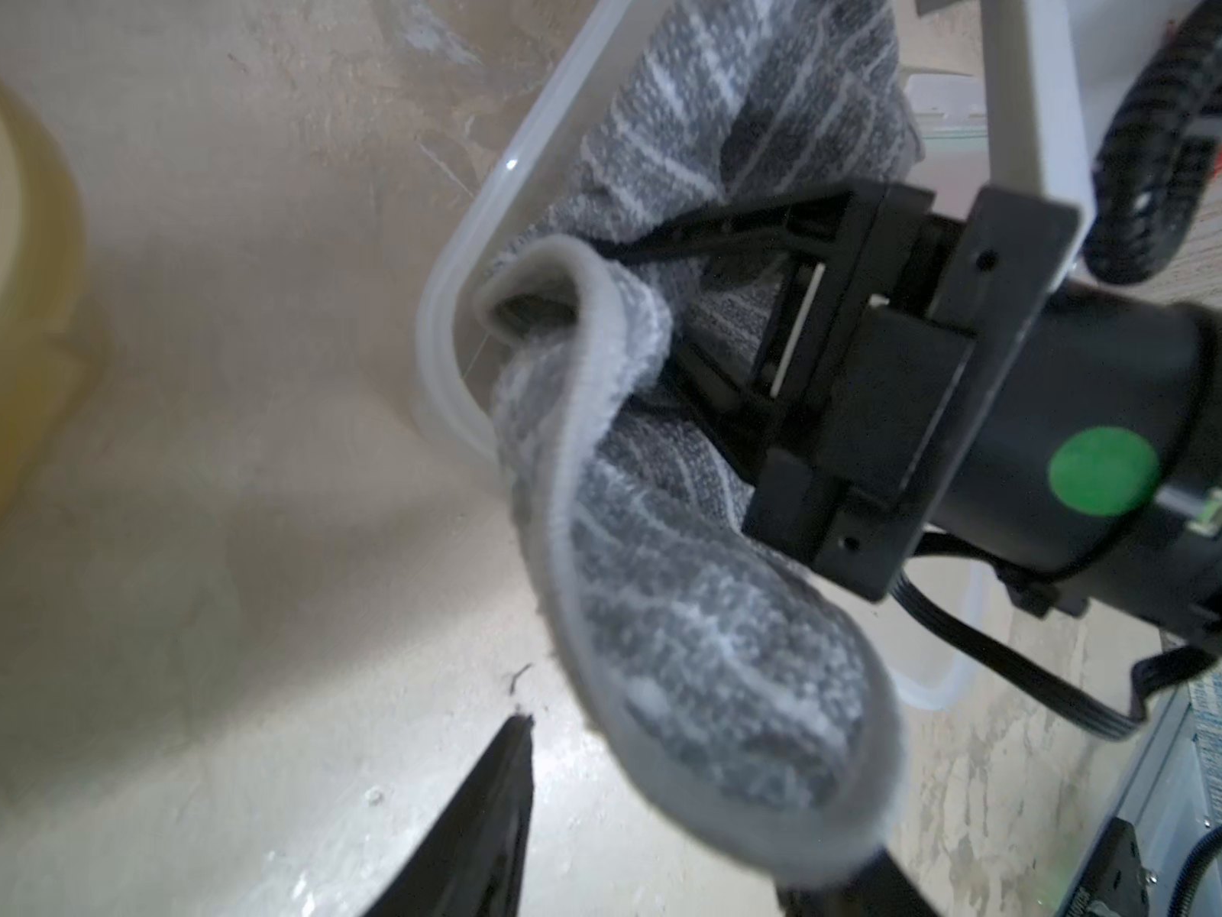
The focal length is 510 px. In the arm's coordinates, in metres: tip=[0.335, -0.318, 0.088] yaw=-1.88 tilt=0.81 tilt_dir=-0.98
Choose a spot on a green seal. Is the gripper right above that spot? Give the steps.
Green seal: at (1101, 466)
Going straight down, the gripper lands at: (526, 655)
Offset right in the image ≈ 0.062 m
Offset up in the image ≈ 0.045 m
Image right, in the arm's axes = (cos(yaw), sin(yaw)) = (cos(-1.88), sin(-1.88)) = (-0.304, -0.953)
Image up, in the arm's axes = (-sin(yaw), cos(yaw)) = (0.953, -0.304)
Move = offset right × image right + offset up × image up = 0.062 × (-0.304, -0.953) + 0.045 × (0.953, -0.304) = (0.024, -0.073) m
Target = tip + move = (0.335, -0.318) + (0.024, -0.073) = (0.359, -0.391) m
Length of the move = √(0.024² + (-0.073)²) = 0.077 m
Lined up (within 0.02 m)? 0.077 ≥ 0.02, so no
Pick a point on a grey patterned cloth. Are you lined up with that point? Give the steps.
Grey patterned cloth: at (786, 701)
Going straight down, the gripper lands at: (526, 655)
Offset right in the image ≈ -0.004 m
Offset up in the image ≈ 0.016 m (measured in the arm's xy plane; from this camera angle, the point appears below the landing spot)
Image right, in the arm's axes = (cos(yaw), sin(yaw)) = (cos(-1.88), sin(-1.88)) = (-0.304, -0.953)
Image up, in the arm's axes = (-sin(yaw), cos(yaw)) = (0.953, -0.304)
Move = offset right × image right + offset up × image up = -0.004 × (-0.304, -0.953) + 0.016 × (0.953, -0.304) = (0.016, -0.001) m
Target = tip + move = (0.335, -0.318) + (0.016, -0.001) = (0.351, -0.319) m
Length of the move = √(0.016² + (-0.001)²) = 0.016 m
Lined up (within 0.02 m)? 0.016 < 0.02, so yes
